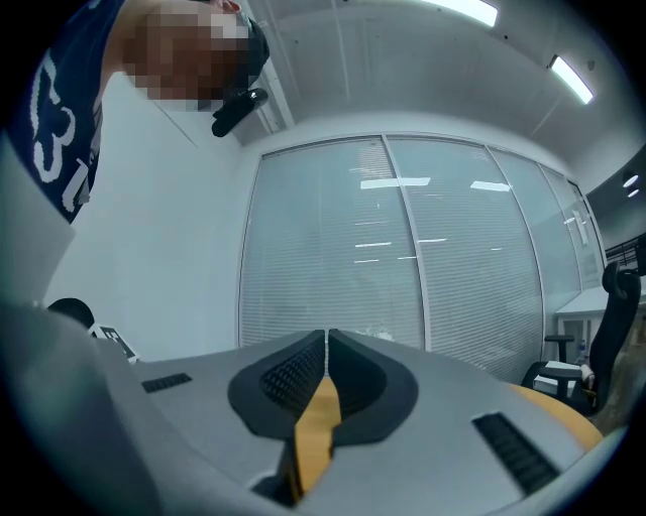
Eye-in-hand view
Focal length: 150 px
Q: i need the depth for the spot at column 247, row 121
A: That's 51.3 inches.
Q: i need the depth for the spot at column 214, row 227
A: That's 38.8 inches.
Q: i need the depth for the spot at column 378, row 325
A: That's 28.8 inches.
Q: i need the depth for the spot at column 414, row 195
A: That's 33.8 inches.
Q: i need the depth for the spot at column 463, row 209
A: That's 30.5 inches.
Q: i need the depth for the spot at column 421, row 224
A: That's 31.7 inches.
